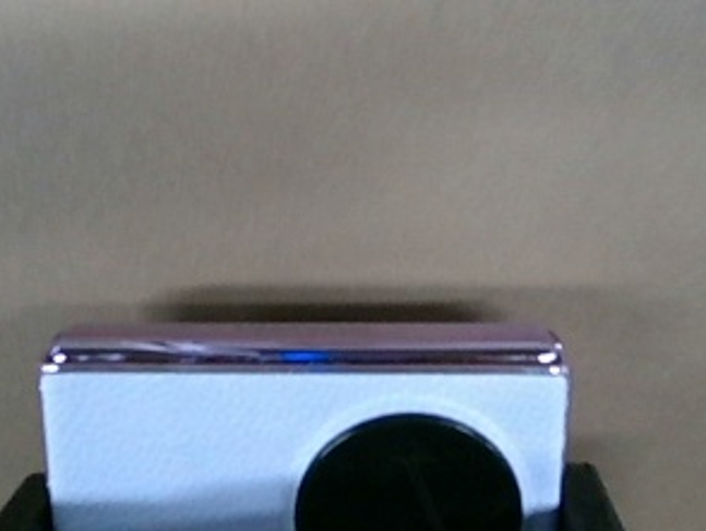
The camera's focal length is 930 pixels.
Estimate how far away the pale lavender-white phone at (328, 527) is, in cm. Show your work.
True span ≈ 7.0 cm
Opposite edges: (56, 527), (553, 527)
Apparent span = 553 - 56 = 497 px
Distance = focal length · true span / apparent span = 930 · 7.0 / 497 = 13.1 cm
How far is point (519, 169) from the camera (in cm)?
15.0
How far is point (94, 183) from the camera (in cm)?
14.9
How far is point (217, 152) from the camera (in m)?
0.149
